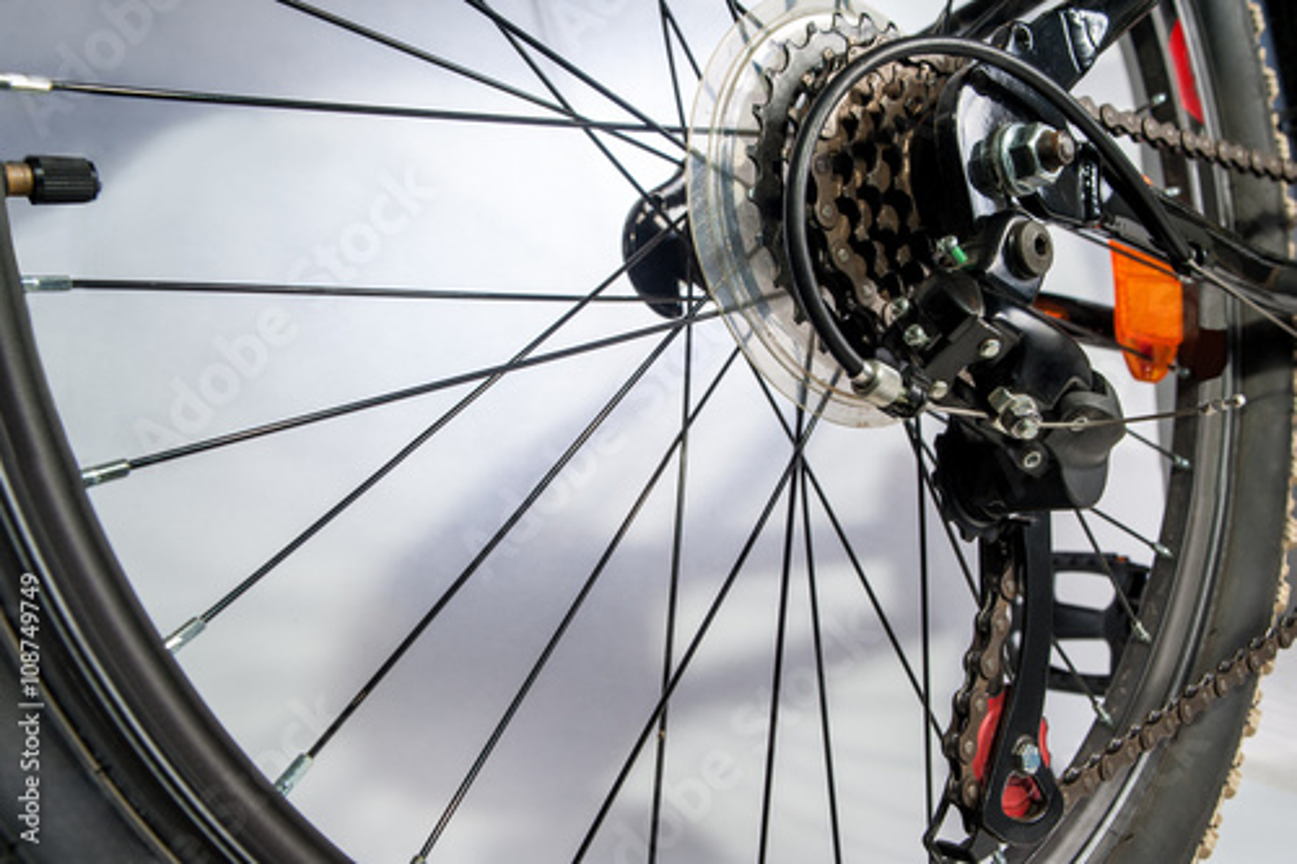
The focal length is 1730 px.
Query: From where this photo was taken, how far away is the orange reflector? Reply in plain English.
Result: I'd say 70.4 cm.
